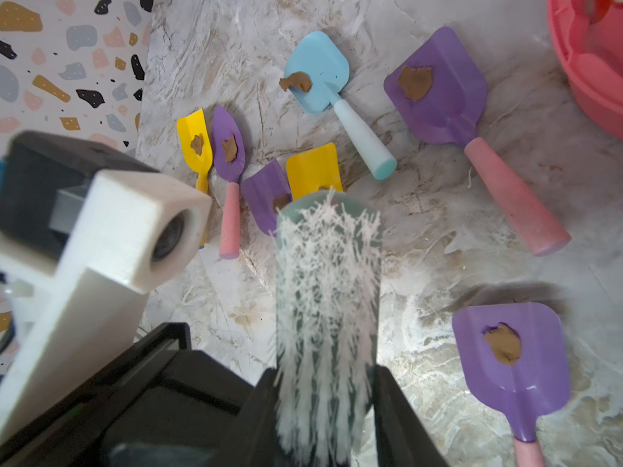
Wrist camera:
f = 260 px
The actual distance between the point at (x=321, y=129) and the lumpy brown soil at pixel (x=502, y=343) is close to 27.3 cm.
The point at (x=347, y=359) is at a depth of 8.6 cm.
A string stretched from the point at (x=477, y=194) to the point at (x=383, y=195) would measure 8.6 cm.
